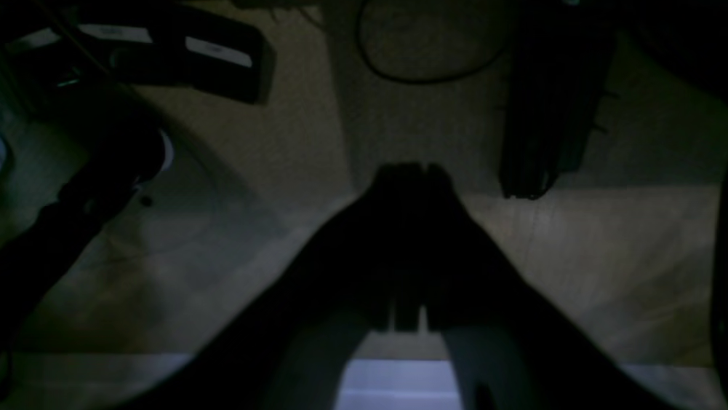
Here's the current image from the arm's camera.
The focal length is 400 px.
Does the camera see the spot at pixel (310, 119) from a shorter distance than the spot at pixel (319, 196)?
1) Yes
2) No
1)
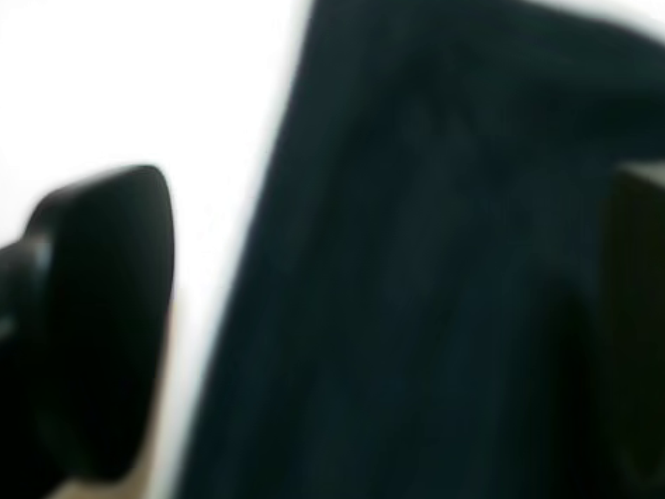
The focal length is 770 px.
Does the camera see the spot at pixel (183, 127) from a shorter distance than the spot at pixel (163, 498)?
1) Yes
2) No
2)
